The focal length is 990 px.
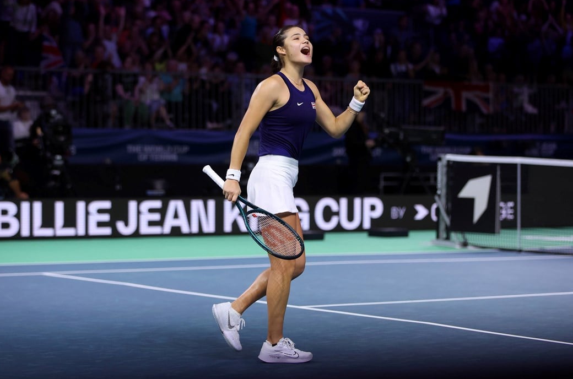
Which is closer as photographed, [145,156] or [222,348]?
[222,348]

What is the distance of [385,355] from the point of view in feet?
20.7

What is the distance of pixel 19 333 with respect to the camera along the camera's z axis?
7.14m

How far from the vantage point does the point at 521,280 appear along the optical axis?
10.6m

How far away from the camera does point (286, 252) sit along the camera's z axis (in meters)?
5.98

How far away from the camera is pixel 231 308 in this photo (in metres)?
6.46

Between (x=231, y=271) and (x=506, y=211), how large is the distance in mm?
7583

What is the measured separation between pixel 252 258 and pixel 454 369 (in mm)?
7284

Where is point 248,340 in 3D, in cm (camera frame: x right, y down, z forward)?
(-27, 106, 689)

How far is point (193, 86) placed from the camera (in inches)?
729

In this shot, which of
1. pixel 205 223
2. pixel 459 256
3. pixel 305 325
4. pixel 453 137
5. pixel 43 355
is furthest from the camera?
pixel 453 137

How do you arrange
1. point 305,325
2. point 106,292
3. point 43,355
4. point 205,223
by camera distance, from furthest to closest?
point 205,223
point 106,292
point 305,325
point 43,355

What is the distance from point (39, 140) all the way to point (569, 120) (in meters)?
11.7

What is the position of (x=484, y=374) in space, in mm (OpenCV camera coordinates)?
(1142, 1069, 5695)

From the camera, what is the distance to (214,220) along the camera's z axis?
16.4 m

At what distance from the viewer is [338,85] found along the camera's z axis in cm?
1967

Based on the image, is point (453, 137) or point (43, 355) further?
point (453, 137)

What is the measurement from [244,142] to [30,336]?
224cm

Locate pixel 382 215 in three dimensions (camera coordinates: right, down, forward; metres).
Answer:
(1.71, 0.46, 17.57)

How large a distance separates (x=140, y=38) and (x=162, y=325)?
1212 centimetres

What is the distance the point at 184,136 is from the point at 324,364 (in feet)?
40.7

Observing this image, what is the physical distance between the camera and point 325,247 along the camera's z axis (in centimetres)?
1473

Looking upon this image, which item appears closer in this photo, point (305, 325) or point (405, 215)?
point (305, 325)
